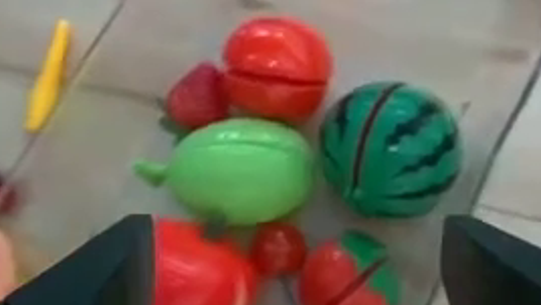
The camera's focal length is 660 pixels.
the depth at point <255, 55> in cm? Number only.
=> 30.5
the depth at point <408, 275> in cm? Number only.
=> 31.4
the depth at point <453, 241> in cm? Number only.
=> 10.6
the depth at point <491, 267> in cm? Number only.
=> 9.1
